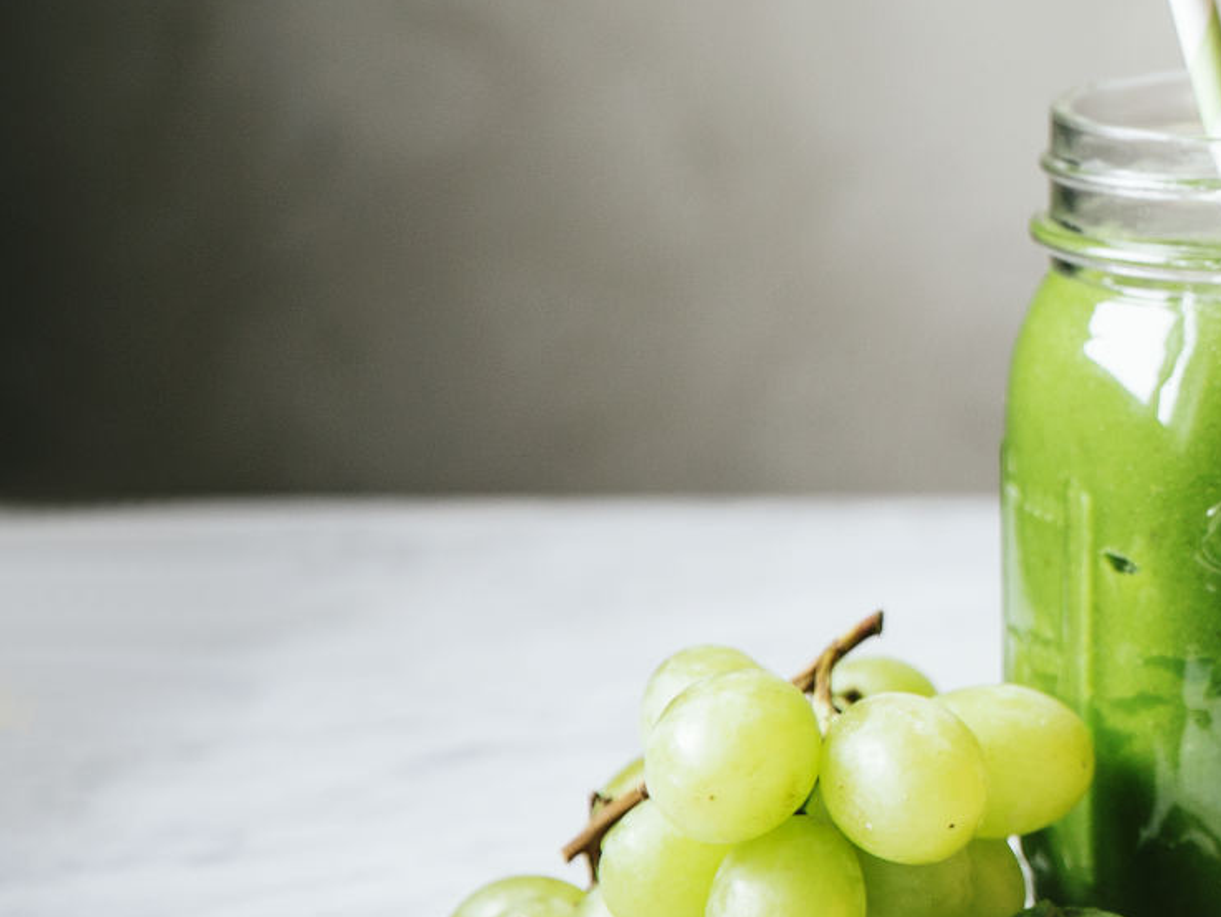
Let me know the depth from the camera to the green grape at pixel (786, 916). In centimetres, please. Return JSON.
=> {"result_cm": 49.3}
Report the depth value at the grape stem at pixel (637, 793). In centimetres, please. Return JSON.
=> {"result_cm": 51.3}
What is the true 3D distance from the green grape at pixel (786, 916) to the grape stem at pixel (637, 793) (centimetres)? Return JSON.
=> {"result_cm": 3.4}
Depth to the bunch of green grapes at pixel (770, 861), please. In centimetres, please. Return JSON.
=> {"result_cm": 49.7}
